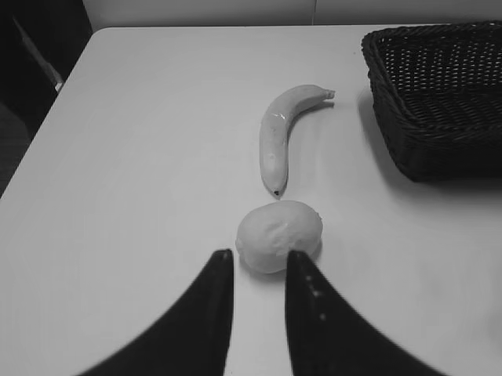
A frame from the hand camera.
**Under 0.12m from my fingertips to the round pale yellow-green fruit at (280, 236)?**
nope

